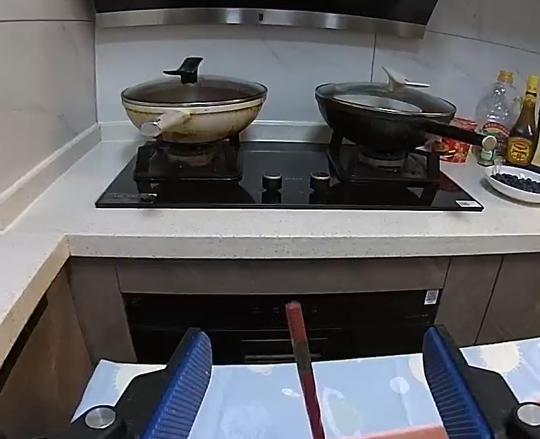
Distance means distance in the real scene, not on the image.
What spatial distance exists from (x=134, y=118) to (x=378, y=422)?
2.321 feet

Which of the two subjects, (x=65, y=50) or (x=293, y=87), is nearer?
(x=65, y=50)

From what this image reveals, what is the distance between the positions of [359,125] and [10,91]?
695 millimetres

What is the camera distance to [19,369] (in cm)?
46.7

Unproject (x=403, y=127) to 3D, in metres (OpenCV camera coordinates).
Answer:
(0.265, -0.185, 0.810)

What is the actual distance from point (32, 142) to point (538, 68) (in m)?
1.444

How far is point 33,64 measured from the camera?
2.375ft

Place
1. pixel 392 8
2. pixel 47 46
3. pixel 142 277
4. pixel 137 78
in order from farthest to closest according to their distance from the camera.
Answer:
pixel 137 78, pixel 392 8, pixel 47 46, pixel 142 277

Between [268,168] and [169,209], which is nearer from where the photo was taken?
[169,209]

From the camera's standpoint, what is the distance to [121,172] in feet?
2.893

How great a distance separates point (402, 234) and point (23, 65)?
771 mm

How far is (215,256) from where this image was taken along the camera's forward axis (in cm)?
67.1

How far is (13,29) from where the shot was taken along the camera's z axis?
620 millimetres

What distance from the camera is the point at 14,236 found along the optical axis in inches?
24.61

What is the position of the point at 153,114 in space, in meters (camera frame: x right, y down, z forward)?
(-0.224, -0.200, 0.776)

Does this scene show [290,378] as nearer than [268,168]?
Yes

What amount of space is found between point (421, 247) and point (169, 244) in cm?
41.6

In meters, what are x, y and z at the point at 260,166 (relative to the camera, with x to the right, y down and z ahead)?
(-0.022, -0.119, 0.952)

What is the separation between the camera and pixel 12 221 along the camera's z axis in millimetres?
671

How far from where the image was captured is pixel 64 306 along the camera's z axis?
2.149 feet

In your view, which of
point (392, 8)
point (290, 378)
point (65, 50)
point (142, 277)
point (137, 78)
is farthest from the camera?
point (137, 78)

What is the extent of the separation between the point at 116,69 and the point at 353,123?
0.688m

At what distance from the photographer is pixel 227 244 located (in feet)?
2.183
